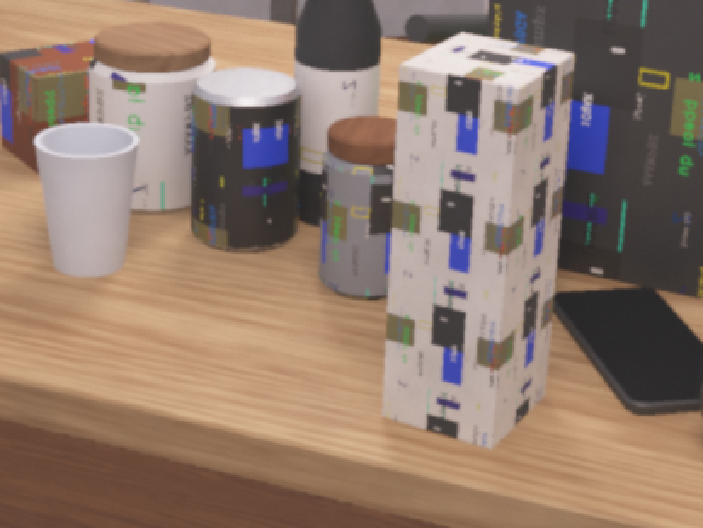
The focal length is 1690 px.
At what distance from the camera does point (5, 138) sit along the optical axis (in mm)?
1308

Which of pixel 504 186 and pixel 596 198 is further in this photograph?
pixel 596 198

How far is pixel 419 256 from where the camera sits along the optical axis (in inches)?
35.27

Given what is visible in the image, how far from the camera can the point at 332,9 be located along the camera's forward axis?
3.727ft

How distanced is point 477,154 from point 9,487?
188.4 cm

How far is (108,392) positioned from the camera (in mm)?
960

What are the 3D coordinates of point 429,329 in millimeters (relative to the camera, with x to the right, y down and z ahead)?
(42, 35, 908)

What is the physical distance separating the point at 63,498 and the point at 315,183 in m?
1.516

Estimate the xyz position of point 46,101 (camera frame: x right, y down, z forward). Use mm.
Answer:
(-225, -120, 1248)

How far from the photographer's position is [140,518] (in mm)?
2539

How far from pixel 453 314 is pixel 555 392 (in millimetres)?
113

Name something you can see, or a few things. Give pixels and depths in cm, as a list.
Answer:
- jar (358, 206): 105.3 cm
- box (475, 235): 87.4 cm

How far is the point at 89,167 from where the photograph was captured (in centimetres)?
106.2

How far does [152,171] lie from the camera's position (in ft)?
3.883

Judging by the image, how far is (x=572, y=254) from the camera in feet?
3.713

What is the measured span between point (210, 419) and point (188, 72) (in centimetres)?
32.2
